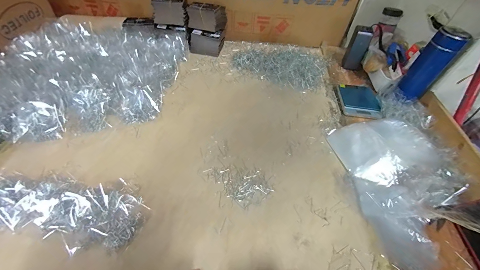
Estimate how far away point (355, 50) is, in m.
0.71
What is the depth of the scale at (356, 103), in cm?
65.5
